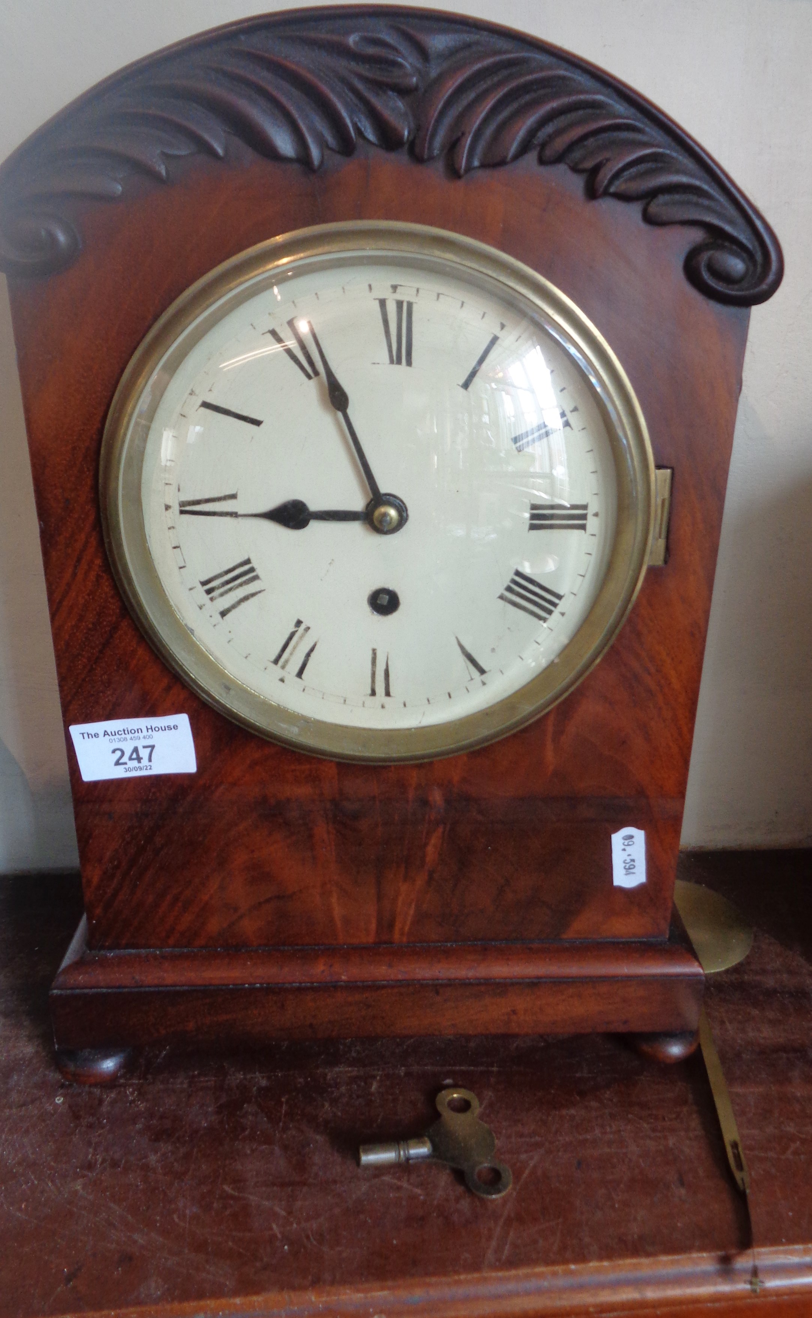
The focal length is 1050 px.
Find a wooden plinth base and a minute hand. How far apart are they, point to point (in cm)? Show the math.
Wooden plinth base: pixel (361, 995), depth ~ 43.8 cm
Minute hand: pixel (344, 413), depth ~ 38.0 cm
Difference across the image ~ 22.9 cm
Depth difference = 43.8 - 38.0 = 5.8 cm
Straight-line distance = sqrt(difference across the image**2 + depth difference**2) = sqrt(22.9**2 + 5.8**2) = 23.6 cm
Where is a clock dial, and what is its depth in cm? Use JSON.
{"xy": [381, 494], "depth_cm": 38.6}
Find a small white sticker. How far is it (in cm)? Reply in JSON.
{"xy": [135, 747], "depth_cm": 41.4}
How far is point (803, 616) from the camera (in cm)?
59.7
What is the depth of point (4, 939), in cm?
54.3
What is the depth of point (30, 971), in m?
0.517
